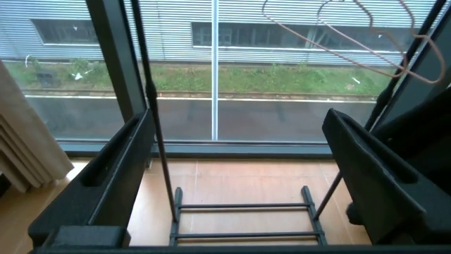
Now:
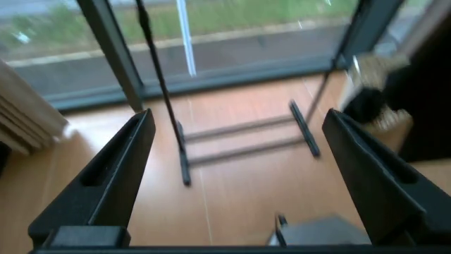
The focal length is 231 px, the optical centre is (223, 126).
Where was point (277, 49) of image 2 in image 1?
[301, 123]
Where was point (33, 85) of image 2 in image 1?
[71, 121]
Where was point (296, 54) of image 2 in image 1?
[320, 130]
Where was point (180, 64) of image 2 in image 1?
[205, 123]
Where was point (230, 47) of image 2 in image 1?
[255, 114]
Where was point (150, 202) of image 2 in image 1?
out of view
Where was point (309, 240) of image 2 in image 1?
out of view
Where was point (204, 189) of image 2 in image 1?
out of view
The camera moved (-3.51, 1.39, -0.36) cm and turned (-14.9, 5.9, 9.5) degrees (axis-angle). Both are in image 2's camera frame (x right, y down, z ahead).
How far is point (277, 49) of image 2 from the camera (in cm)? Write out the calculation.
Same point in image 1: (301, 123)
Lens distortion: small
With the camera's turn undone = (301, 123) rotated by (14.9, -5.9, -9.5) degrees = (272, 51)
Disparity in x = 272 - 277 = -5 px, too small to triangulate
Depth by eye ≈ 157.8 cm
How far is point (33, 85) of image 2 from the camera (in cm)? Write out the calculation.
Same point in image 1: (71, 121)
Lens distortion: small
With the camera's turn undone = (71, 121) rotated by (14.9, -5.9, -9.5) degrees = (26, 87)
Disparity in x = 26 - 33 = -7 px, too small to triangulate
Depth by eye ≈ 141.4 cm
